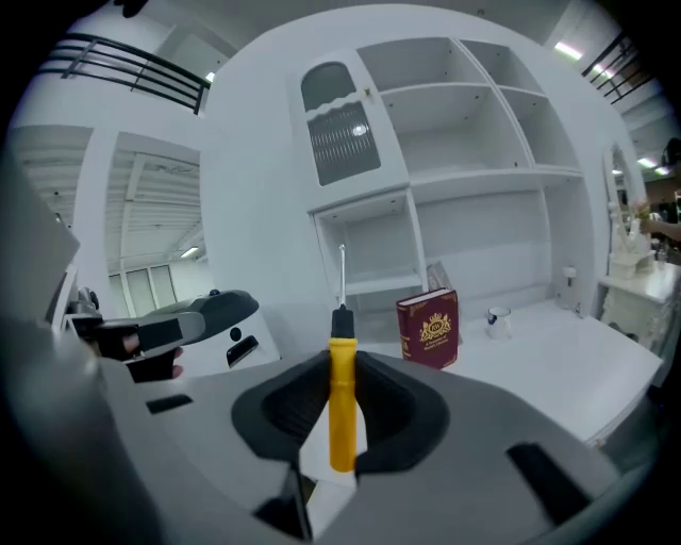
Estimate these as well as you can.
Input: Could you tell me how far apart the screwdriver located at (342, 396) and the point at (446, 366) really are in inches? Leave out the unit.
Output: 18.0
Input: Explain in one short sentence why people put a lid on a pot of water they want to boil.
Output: A lid traps heat so the water boils faster.
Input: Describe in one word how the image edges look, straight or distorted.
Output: Distorted
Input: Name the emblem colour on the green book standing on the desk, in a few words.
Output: The book is dark red; its emblem is gold.
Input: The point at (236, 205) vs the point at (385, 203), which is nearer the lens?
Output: point at (385, 203)
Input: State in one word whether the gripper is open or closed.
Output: Closed
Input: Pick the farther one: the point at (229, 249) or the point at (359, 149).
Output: point at (229, 249)
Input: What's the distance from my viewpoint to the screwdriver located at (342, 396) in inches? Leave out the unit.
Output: 3.8
